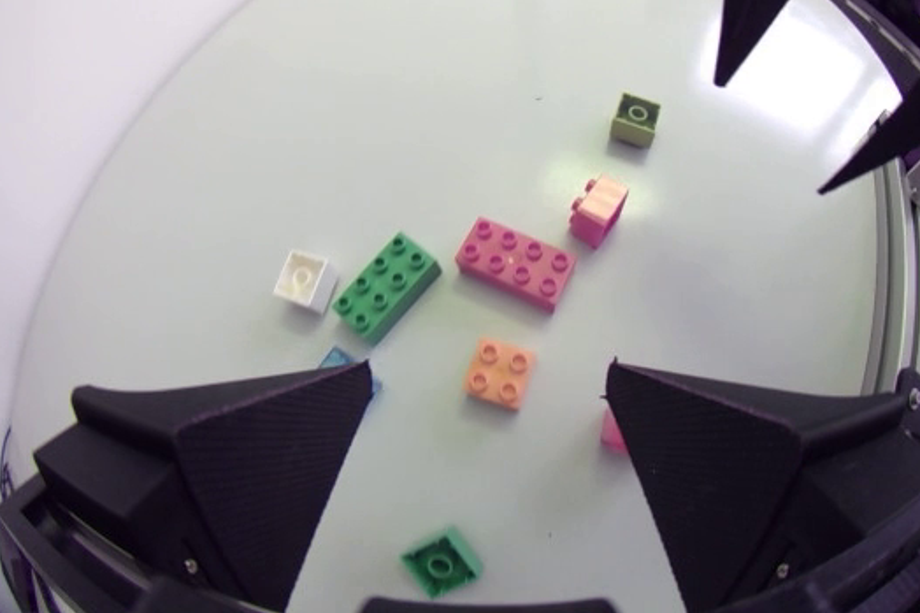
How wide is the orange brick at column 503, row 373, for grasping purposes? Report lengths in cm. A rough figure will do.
Looks like 3cm.
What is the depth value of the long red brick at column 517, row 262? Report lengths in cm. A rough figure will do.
The long red brick at column 517, row 262 sits about 22cm away.
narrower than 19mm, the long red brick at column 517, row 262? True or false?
False
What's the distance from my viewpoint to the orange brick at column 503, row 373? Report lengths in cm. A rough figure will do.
About 20cm from the camera.
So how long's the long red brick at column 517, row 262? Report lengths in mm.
Around 64mm, longest side.
